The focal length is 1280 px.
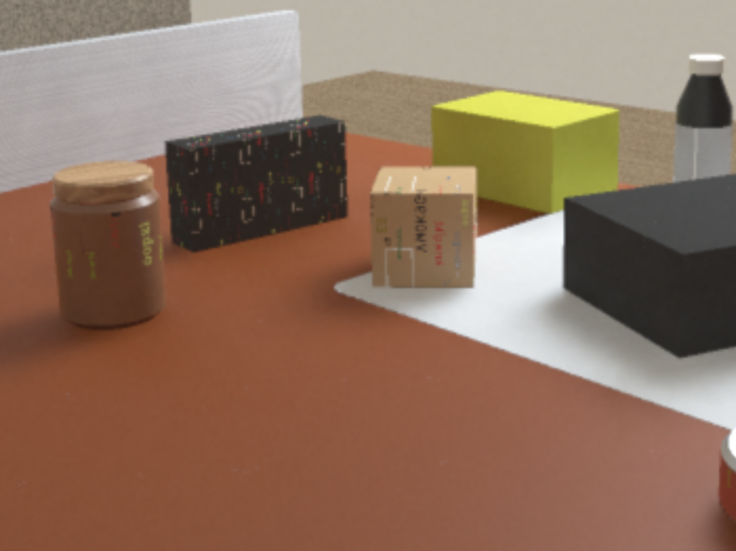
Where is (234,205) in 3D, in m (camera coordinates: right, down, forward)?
(-0.115, -0.061, 1.103)

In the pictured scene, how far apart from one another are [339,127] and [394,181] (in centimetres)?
16.8

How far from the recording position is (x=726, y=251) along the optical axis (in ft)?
2.730

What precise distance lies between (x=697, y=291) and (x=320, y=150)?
42.1 centimetres

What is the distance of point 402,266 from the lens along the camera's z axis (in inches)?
38.80

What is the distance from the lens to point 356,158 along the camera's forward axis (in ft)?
4.577

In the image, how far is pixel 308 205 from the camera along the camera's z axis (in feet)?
3.771

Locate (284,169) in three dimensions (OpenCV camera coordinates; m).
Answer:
(-0.073, -0.093, 1.125)

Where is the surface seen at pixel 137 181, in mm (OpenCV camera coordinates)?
(-162, -66, 904)

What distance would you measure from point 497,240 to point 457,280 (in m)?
0.126

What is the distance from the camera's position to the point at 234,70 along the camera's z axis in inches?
58.54

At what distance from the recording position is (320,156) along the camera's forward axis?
3.754 ft

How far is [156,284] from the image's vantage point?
935mm

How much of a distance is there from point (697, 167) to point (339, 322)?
15.15 inches

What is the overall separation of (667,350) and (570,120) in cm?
36.6

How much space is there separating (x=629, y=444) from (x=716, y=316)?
0.156 metres

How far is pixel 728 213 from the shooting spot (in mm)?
904

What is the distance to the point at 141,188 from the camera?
0.908m
